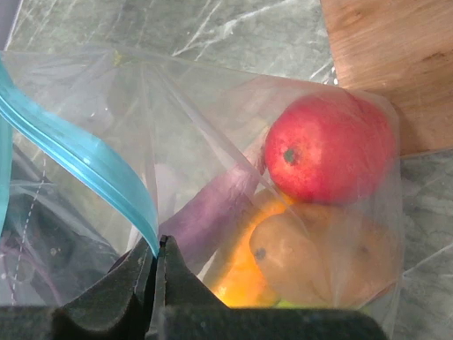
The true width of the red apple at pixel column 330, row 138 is 3 in.
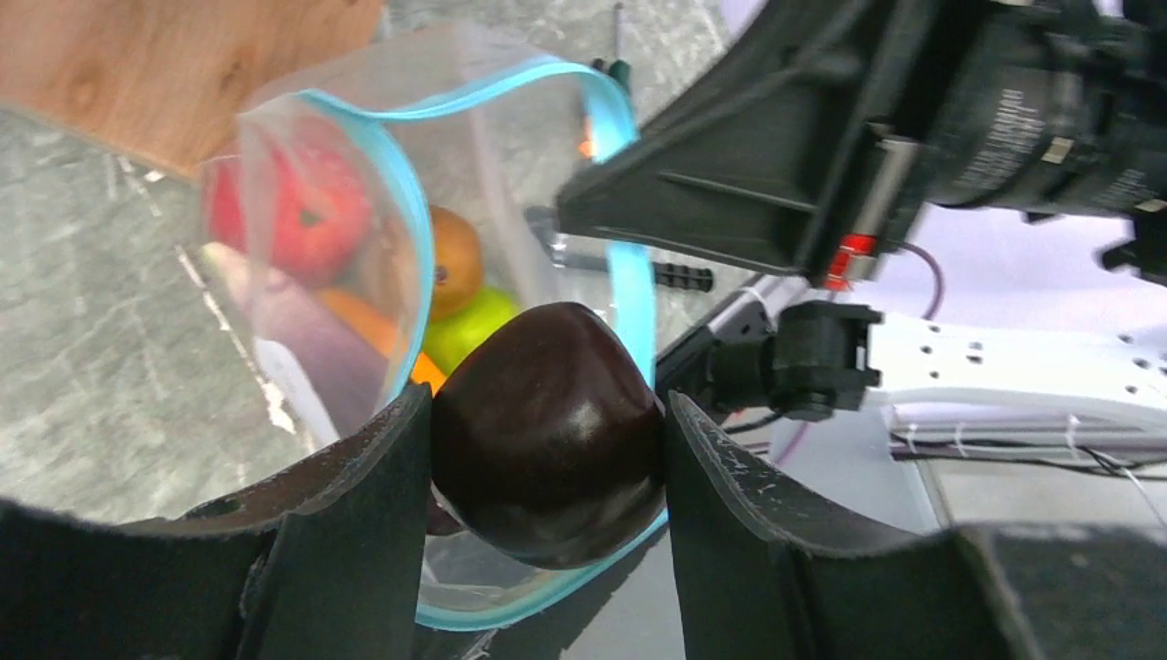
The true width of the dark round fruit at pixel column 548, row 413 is 2 in.
